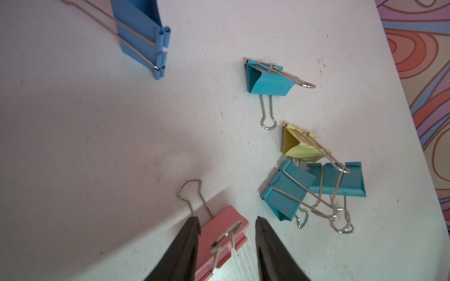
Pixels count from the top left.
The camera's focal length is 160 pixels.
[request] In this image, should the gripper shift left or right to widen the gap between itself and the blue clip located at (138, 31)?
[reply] Right.
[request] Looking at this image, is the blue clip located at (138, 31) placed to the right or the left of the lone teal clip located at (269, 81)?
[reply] Left.
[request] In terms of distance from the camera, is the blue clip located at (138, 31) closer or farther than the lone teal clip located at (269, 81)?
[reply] Closer.
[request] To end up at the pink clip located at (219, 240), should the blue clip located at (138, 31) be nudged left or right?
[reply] Right.
